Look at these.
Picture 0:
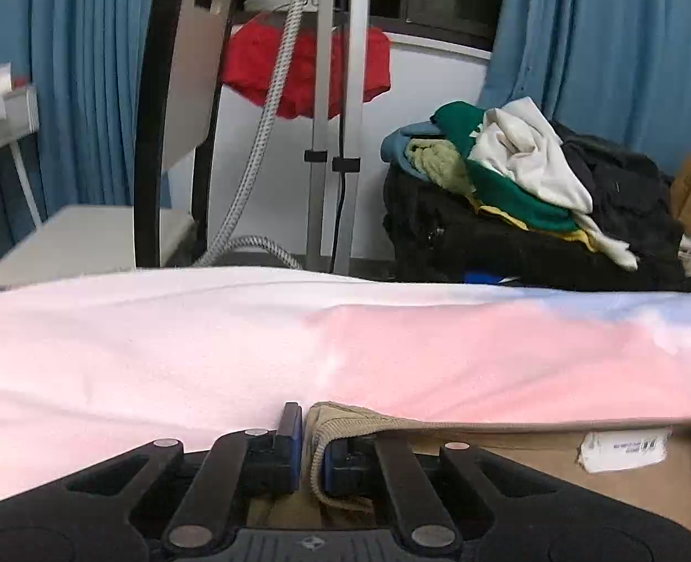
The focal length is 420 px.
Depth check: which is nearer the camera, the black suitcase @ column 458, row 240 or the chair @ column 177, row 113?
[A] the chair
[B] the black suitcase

[A]

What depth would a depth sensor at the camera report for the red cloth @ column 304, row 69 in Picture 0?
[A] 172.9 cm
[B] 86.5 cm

[B]

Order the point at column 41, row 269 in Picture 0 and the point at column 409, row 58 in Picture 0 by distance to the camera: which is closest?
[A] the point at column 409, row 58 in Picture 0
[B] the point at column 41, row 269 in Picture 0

[B]

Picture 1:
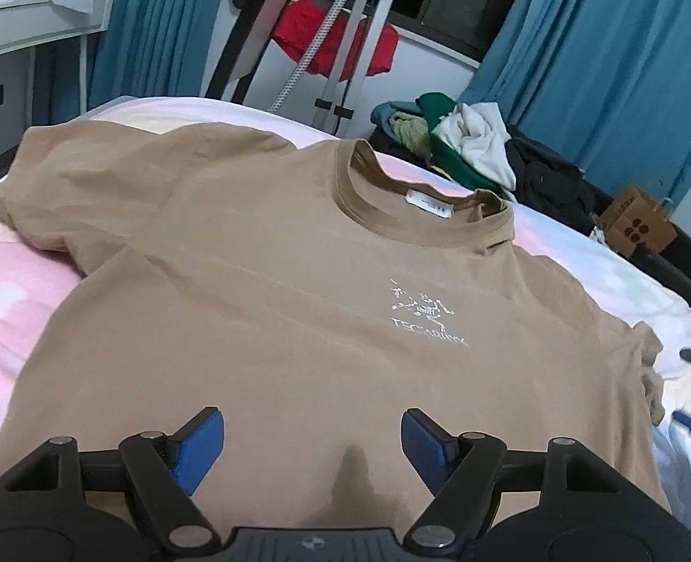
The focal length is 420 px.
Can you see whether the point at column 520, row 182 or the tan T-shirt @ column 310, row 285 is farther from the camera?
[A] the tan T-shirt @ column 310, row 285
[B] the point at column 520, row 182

[B]

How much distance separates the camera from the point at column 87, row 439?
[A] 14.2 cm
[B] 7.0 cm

[A]

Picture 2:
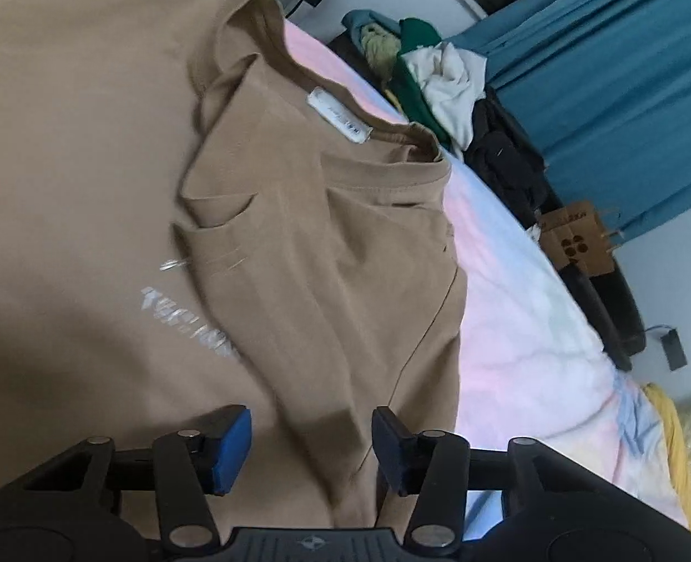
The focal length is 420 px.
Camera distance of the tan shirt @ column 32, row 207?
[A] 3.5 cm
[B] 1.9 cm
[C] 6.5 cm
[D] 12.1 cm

[D]

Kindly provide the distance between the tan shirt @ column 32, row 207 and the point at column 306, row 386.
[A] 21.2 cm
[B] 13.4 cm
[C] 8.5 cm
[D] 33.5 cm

[B]

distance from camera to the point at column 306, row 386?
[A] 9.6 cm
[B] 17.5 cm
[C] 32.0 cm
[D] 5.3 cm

[B]

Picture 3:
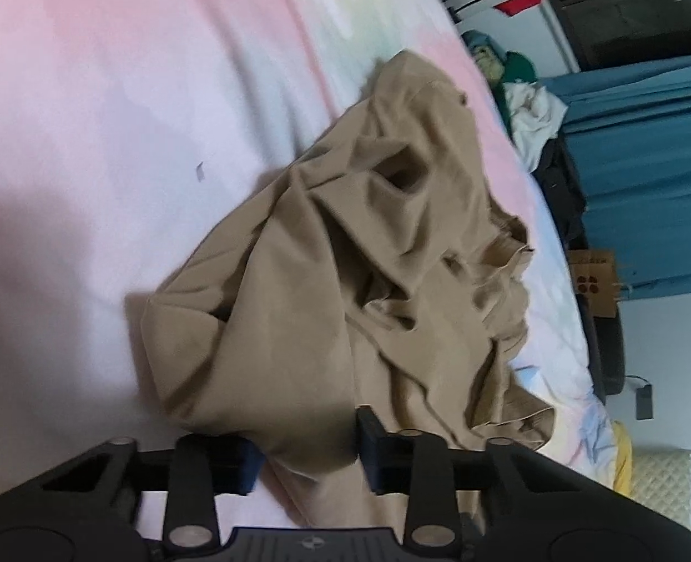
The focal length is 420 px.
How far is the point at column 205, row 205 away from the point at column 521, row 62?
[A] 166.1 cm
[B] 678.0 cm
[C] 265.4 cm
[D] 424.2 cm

[A]

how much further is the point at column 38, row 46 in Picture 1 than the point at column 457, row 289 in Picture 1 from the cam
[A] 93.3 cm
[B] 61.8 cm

[A]

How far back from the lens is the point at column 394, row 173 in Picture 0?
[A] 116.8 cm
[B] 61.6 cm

[A]

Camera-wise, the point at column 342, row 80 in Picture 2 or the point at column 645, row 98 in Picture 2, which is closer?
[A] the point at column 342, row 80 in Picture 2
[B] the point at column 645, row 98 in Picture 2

[A]

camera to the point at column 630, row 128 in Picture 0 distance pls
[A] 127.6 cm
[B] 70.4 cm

[A]

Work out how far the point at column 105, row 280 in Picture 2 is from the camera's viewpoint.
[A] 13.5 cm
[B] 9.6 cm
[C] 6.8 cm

[A]

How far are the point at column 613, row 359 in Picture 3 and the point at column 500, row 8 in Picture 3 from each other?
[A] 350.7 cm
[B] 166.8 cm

[B]

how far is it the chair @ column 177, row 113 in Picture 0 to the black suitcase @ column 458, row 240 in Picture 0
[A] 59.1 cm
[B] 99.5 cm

[A]

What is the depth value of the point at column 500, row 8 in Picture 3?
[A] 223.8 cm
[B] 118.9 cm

[B]

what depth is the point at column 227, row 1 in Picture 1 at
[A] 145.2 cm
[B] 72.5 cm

[A]

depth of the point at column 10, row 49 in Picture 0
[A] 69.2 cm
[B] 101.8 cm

[B]

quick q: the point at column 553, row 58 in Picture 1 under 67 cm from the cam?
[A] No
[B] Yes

[A]

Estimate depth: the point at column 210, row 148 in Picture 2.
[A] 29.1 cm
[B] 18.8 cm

[B]

